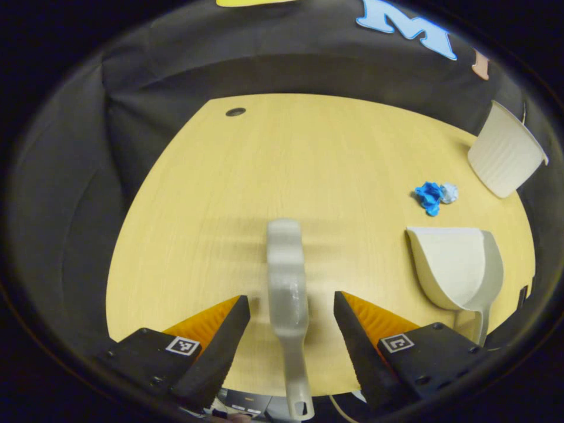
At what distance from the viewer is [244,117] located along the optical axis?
1.328 feet

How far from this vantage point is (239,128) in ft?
1.254

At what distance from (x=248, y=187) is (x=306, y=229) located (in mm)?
118

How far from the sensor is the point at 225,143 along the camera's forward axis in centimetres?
35.5

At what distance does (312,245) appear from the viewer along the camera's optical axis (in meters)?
0.233

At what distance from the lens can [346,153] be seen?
32.4cm

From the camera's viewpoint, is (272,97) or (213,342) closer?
(213,342)

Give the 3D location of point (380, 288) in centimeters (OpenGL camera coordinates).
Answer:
(12.3, -11.0, -19.5)

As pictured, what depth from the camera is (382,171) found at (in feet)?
0.979

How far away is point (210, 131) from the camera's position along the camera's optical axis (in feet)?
1.268

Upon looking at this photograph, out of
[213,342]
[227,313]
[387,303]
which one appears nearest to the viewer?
[213,342]

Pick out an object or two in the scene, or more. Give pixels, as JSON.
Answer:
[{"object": "pale plastic small broom", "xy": [286, 282]}]

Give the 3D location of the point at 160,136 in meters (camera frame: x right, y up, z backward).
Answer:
(-0.473, 0.329, -0.560)

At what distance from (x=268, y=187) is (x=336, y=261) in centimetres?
15.9

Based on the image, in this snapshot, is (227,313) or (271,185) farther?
(271,185)

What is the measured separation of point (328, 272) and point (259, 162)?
0.230 m

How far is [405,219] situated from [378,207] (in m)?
0.050

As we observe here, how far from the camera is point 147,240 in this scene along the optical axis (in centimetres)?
24.5
